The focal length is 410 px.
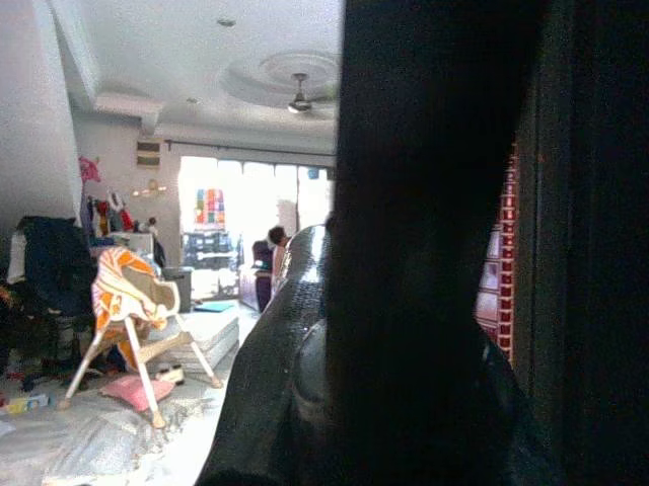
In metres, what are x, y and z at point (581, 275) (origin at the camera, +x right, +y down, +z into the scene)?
(0.422, 0.056, 0.678)

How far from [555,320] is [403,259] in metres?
0.74

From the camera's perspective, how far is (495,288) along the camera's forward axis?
68.4 cm

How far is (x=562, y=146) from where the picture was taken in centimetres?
67.1

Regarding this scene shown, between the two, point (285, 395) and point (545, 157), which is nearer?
point (285, 395)

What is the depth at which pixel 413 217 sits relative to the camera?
54 millimetres

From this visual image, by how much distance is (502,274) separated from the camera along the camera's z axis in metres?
0.68

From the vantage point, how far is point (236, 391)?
0.06m

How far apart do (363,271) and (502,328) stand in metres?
0.69

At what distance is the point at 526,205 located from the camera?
672mm

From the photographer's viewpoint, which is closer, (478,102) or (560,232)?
(478,102)

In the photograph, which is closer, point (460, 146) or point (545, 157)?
point (460, 146)

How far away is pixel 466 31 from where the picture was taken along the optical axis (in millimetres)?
49

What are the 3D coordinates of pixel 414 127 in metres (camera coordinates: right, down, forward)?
(0.011, -0.014, 0.051)

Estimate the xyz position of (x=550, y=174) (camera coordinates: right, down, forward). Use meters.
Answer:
(0.367, -0.110, 0.673)

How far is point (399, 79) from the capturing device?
5.0 centimetres

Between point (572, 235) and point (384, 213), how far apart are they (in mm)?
737

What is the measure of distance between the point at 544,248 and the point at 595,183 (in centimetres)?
12.8

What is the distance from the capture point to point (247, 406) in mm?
57

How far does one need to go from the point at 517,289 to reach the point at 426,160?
69.6cm
